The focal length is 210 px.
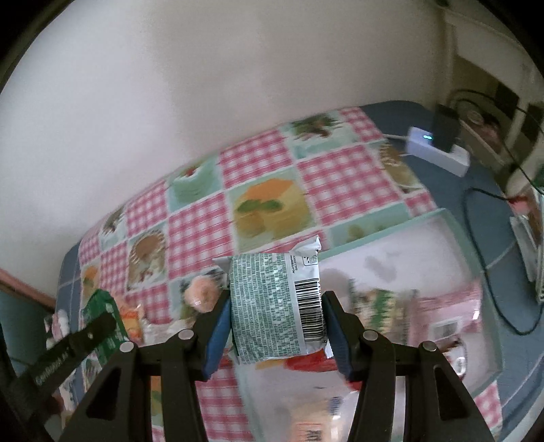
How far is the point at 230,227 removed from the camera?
307 mm

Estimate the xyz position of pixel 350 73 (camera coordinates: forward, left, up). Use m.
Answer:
(0.296, -0.148, 0.328)

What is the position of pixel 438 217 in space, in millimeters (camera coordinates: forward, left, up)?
(207, -208, 28)

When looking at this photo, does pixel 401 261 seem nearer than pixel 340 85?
Yes

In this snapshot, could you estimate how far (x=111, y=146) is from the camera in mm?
306

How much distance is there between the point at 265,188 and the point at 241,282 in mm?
234

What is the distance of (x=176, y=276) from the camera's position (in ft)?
0.97

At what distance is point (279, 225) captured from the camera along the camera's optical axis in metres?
0.28

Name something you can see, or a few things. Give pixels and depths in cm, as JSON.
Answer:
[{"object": "pink packet", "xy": [445, 316], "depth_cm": 14.2}, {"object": "peach-coloured round snack", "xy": [201, 292], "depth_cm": 24.2}, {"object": "black plug", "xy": [439, 146], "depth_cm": 23.0}, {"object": "barcode", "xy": [309, 310], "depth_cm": 9.7}]

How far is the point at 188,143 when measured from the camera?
36.2 centimetres

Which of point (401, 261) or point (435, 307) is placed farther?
point (401, 261)

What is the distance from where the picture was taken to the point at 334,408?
0.455 feet

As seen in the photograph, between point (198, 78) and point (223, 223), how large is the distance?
0.27m

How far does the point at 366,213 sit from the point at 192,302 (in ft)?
0.81

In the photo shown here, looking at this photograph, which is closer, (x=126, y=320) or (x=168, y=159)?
(x=126, y=320)

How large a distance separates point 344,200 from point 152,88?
0.38 metres

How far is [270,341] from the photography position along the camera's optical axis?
0.311ft

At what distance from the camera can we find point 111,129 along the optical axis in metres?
0.28
